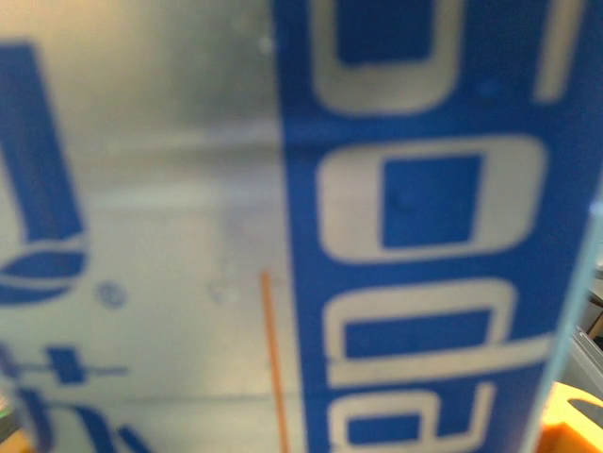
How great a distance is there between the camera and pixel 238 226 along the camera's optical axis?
0.05 meters

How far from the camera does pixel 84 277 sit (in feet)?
0.16

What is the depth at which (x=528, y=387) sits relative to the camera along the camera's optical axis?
0.183 ft

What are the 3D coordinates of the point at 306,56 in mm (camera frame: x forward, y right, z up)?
(40, 1, 18)

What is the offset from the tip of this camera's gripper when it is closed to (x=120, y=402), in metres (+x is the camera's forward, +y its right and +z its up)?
(-0.040, -0.027, 0.008)

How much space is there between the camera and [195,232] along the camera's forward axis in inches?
1.82

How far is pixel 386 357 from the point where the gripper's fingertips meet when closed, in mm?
46

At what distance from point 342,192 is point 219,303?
0.02 metres

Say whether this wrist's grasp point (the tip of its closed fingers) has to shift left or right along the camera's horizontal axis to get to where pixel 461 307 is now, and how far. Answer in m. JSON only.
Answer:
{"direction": "right", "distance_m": 0.022}

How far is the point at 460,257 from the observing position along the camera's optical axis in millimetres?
48

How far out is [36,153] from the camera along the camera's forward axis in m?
0.04

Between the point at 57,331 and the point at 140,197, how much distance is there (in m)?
0.02

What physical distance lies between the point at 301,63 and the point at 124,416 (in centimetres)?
5.5

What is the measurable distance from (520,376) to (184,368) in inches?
1.97

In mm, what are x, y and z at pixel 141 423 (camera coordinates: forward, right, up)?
(55, -23, -30)

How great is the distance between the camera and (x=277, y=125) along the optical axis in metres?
0.04

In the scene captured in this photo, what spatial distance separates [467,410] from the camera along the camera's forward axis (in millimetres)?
56

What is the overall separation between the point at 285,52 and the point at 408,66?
0.53 inches

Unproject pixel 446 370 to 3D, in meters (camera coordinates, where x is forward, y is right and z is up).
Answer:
(0.053, 0.022, -0.021)

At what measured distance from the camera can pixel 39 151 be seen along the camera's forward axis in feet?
0.14
